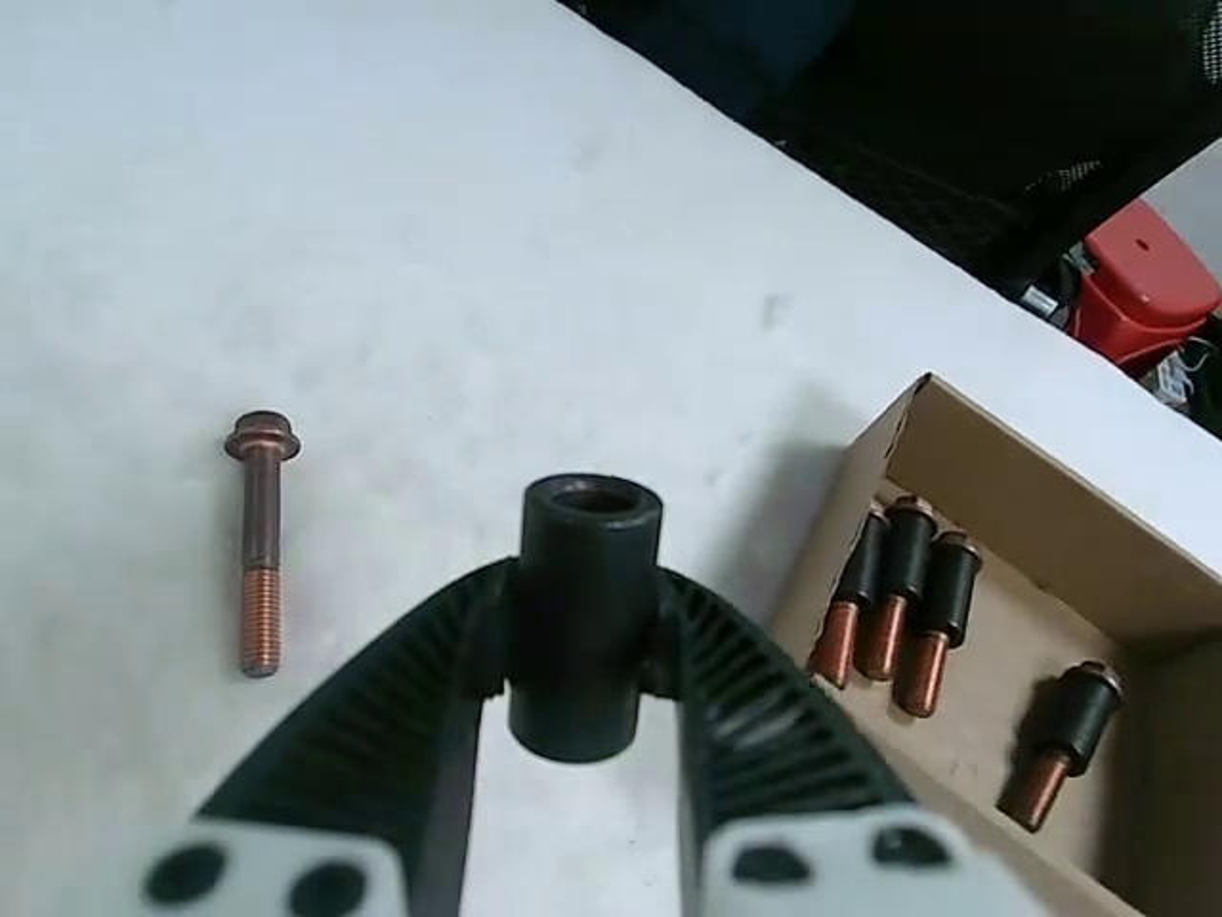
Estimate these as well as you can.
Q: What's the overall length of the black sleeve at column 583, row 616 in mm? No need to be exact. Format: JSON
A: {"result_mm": 42}
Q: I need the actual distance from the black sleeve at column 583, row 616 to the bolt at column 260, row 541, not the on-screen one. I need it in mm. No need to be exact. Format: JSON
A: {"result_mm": 146}
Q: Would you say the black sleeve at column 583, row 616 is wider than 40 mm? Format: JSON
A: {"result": false}
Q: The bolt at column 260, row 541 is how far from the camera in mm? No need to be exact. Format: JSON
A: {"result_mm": 234}
